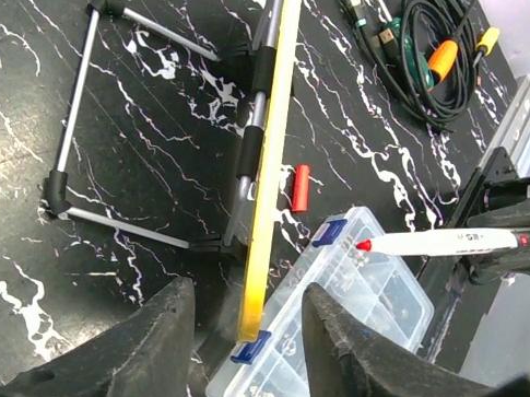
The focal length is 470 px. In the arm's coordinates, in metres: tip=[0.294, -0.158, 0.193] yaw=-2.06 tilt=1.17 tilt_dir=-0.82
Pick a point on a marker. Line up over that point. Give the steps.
Marker: at (443, 242)
Spot straight below the gripper: (245, 286)
Gap right in the picture ≈ 0.072 m
Gap up in the picture ≈ 0.018 m
Picture right, in the arm's axes = (cos(yaw), sin(yaw)) = (cos(-2.06), sin(-2.06)) = (-0.470, -0.883)
Picture up, in the arm's axes = (-sin(yaw), cos(yaw)) = (0.883, -0.470)
Move = gap right × picture right + gap up × picture up = 0.072 × (-0.470, -0.883) + 0.018 × (0.883, -0.470) = (-0.018, -0.072) m
Goal = tip + move = (0.294, -0.158) + (-0.018, -0.072) = (0.276, -0.230) m
Length of the move = √((-0.018)² + (-0.072)²) = 0.074 m
Lined up already (within 0.02 m)? 0.074 ≥ 0.02, so no
